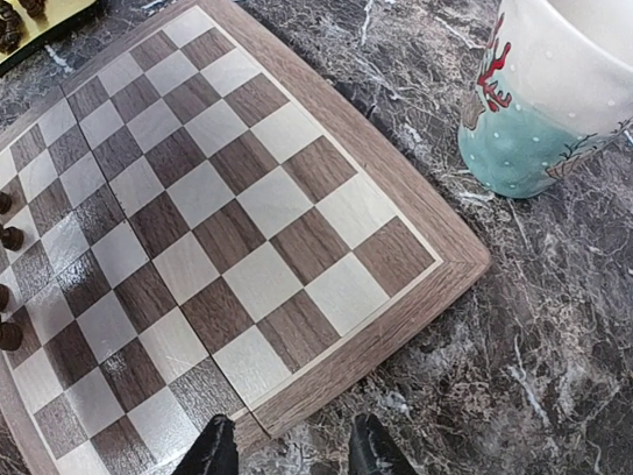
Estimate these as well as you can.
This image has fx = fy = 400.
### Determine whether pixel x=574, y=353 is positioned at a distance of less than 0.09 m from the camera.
No

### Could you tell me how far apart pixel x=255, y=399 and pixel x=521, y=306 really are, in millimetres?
161

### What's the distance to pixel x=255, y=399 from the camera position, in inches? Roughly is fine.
7

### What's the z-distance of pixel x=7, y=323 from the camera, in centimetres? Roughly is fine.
18

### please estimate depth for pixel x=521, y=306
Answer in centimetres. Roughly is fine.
22

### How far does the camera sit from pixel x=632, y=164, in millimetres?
244

